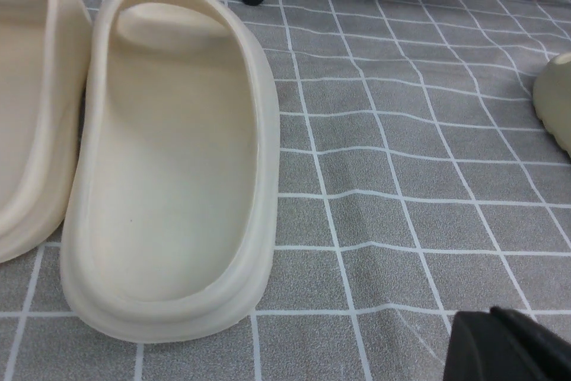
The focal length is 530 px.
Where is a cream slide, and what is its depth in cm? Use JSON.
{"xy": [175, 177], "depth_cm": 26.9}
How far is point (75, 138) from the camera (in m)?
0.275
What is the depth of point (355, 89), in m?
0.386
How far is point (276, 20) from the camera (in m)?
0.449
